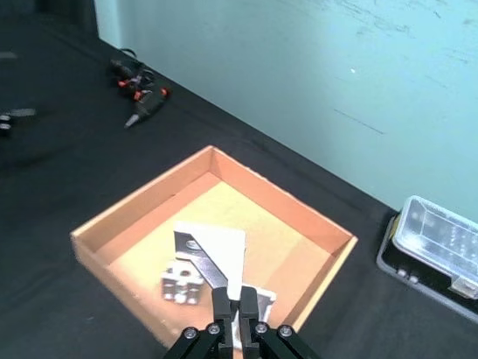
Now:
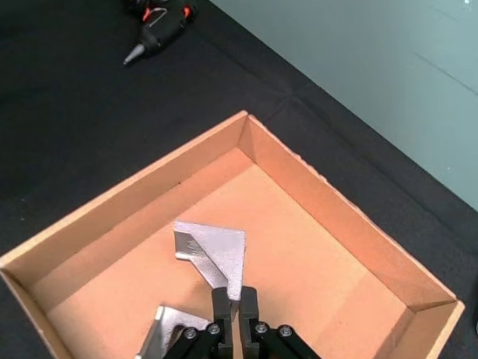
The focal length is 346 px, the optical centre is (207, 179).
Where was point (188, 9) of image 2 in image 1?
[165, 90]
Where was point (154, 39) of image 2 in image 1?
[145, 110]
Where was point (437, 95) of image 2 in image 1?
[353, 135]
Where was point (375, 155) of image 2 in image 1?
[302, 170]
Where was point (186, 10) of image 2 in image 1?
[163, 90]
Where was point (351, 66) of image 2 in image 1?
[290, 122]
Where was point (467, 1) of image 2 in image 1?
[352, 70]
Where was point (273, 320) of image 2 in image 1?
hidden
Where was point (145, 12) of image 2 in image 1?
[135, 94]
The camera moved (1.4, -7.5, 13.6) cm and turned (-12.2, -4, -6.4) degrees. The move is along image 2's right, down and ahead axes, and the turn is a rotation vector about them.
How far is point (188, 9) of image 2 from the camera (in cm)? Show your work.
Match in image 1: (165, 90)
Lens distortion: small
With the camera's turn undone = (165, 90) rotated by (12.2, 4, 6.4) degrees = (202, 3)
Disparity in x = 202 - 188 = 14 px
Pixels from centre = 202 - 207 = -5 px
Depth = (focal length × move right - pixels from centre × move ahead) / disparity = (346 × 1.4 - (-5) × 13.6) / 14 = (484.4 - (-68)) / 14 = 552.4 / 14 = 39.5 cm
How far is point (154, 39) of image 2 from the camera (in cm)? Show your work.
Match in image 1: (145, 110)
Lens distortion: small
With the camera's turn undone = (145, 110) rotated by (12.2, 4, 6.4) degrees = (179, 24)
Disparity in x = 179 - 154 = 25 px
Pixels from centre = 179 - 207 = -28 px
Depth = (focal length × move right - pixels from centre × move ahead) / disparity = (346 × 1.4 - (-28) × 13.6) / 25 = (484.4 - (-380.8)) / 25 = 865.2 / 25 = 34.6 cm
